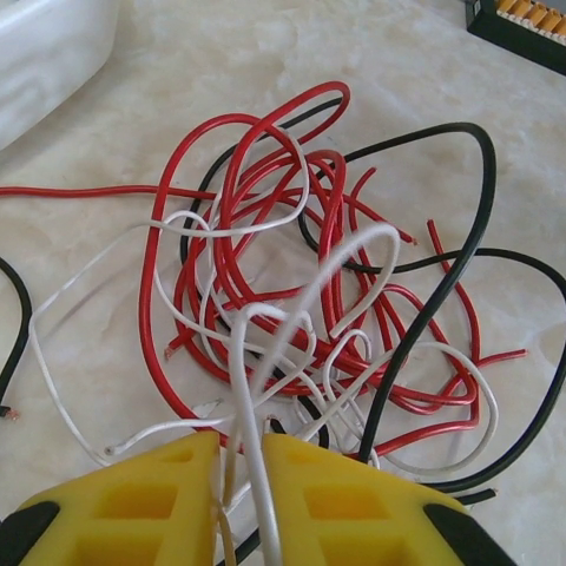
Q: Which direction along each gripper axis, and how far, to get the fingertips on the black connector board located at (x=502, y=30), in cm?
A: 21.4 to the right; 9.6 up; 36.3 forward
